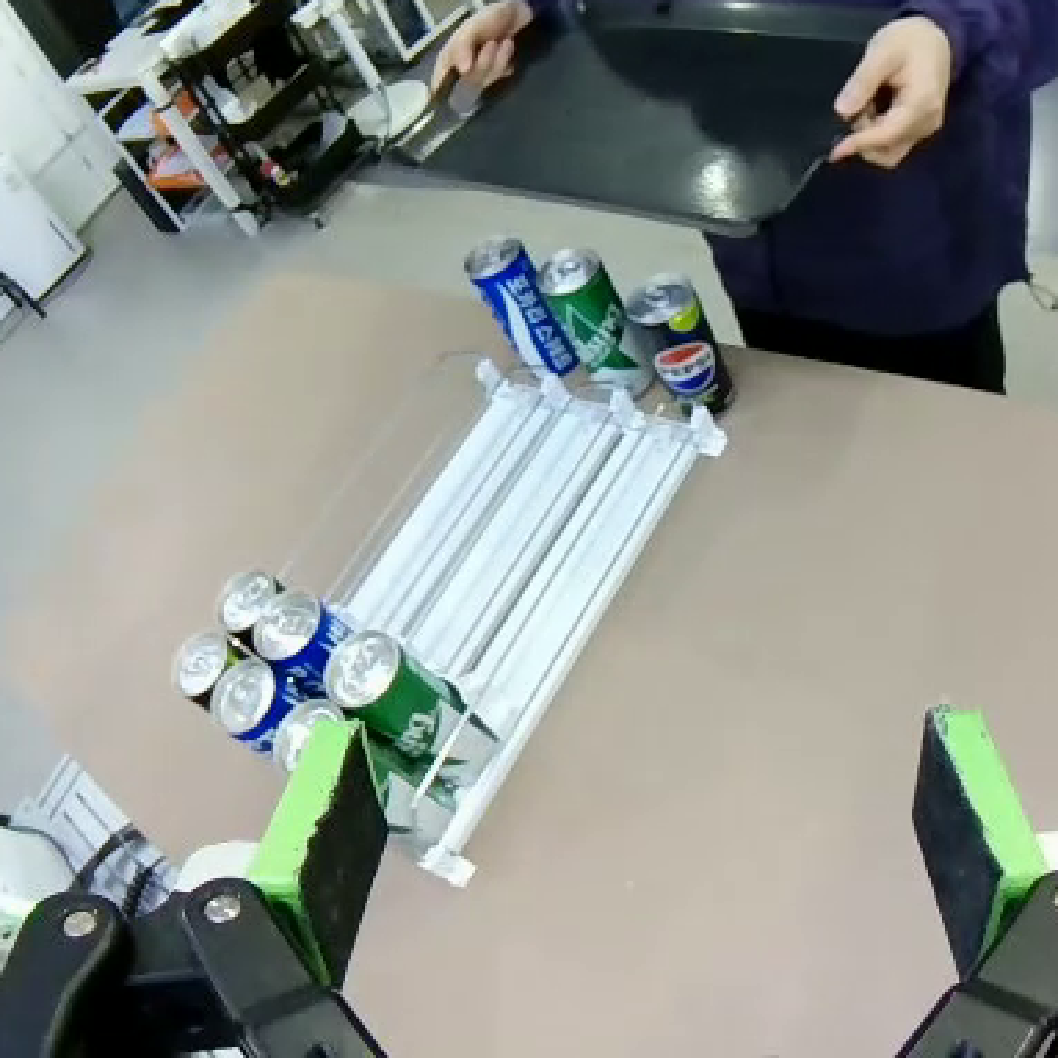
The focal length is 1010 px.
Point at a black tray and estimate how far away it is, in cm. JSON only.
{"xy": [683, 111], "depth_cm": 75.8}
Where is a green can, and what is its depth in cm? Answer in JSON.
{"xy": [578, 291], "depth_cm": 74.1}
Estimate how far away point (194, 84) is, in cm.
270.2
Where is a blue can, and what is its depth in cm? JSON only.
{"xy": [498, 269], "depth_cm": 78.5}
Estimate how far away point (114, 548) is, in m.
0.950
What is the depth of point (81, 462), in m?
2.763
